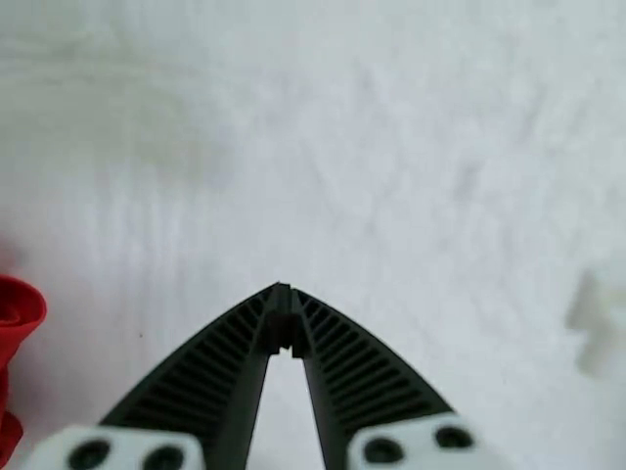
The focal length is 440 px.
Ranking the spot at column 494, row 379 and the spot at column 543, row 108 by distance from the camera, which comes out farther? The farther one is the spot at column 494, row 379.
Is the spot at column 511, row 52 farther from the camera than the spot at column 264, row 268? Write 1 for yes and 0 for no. 0
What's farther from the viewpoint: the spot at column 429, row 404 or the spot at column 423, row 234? It would be the spot at column 423, row 234.
